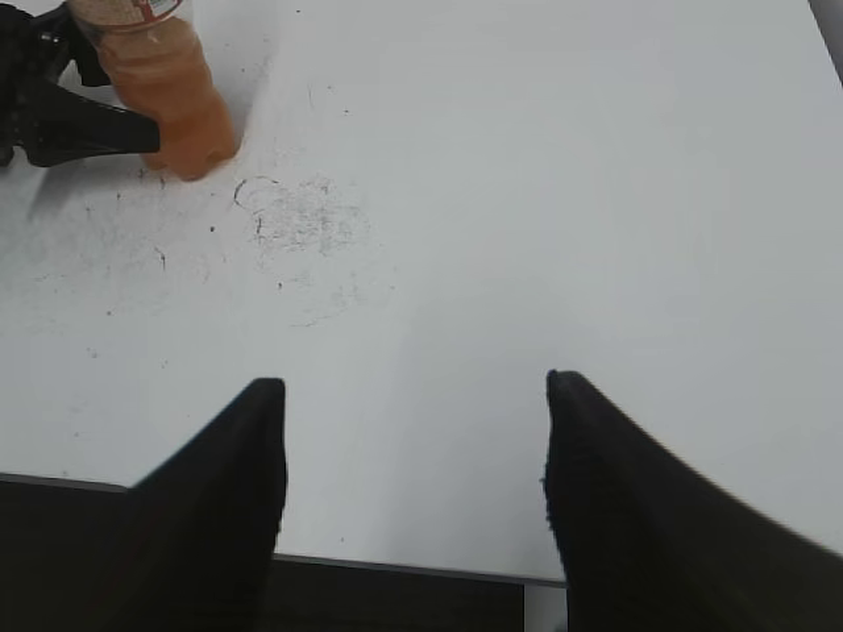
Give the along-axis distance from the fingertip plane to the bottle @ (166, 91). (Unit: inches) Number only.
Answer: 10.6
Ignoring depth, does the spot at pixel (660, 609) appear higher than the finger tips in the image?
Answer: no
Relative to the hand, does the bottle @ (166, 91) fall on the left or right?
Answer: left
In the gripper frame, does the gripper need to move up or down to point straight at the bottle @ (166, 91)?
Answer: up
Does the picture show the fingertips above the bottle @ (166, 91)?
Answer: no
